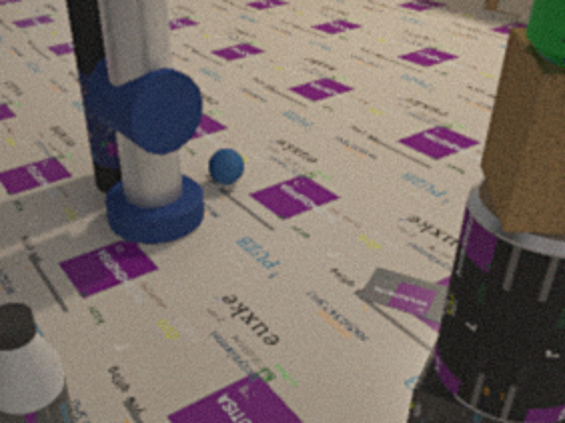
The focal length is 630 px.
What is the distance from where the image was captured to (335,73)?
113.0cm

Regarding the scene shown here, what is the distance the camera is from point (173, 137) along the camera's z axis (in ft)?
2.091

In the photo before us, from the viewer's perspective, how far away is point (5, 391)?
367 millimetres

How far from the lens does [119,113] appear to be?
23.99 inches

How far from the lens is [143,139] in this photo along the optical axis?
61.3cm
